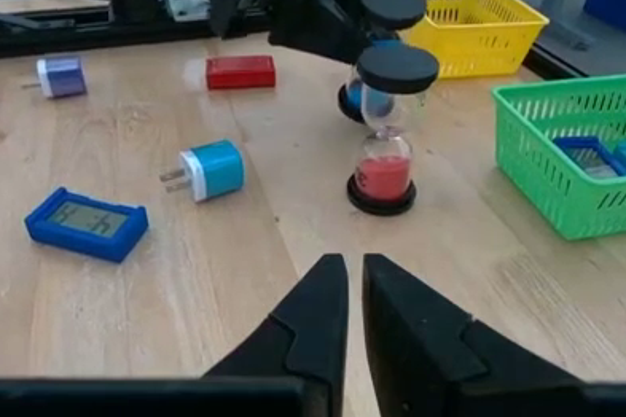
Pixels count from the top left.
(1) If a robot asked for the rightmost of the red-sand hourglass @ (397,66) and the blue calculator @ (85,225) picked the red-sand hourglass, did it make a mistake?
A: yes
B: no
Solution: B
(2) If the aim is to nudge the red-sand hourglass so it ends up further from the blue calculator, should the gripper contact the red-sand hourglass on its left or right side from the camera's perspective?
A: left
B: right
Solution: A
